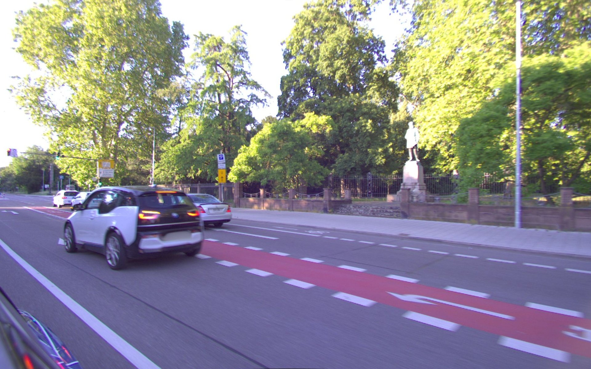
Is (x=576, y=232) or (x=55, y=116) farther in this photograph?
(x=55, y=116)

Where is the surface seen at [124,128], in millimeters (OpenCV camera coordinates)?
(-22890, -7290, 42214)

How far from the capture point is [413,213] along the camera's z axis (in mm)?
14768

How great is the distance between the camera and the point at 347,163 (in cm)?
3298

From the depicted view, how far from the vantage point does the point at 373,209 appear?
1740 centimetres

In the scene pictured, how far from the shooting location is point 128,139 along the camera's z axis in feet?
132

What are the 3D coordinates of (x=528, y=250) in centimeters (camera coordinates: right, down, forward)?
(619, 169, 799)

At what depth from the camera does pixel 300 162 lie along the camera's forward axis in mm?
20223

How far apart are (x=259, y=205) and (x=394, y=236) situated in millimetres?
13549

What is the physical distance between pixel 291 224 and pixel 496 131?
9.06m

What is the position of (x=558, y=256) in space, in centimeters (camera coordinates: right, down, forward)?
(658, 175, 755)

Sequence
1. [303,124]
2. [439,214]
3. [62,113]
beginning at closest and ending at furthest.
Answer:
[439,214] < [303,124] < [62,113]

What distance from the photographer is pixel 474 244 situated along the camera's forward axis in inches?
345

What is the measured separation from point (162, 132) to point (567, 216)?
3809cm

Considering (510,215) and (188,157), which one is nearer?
(510,215)

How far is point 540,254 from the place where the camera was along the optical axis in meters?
7.72

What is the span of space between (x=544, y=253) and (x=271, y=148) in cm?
1493

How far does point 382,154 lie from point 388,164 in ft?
10.3

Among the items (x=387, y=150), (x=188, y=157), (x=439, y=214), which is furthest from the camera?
(x=387, y=150)

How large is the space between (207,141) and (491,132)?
2155 cm

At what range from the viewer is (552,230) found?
1102 cm

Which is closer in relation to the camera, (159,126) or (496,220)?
(496,220)

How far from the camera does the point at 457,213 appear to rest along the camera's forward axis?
13.4m
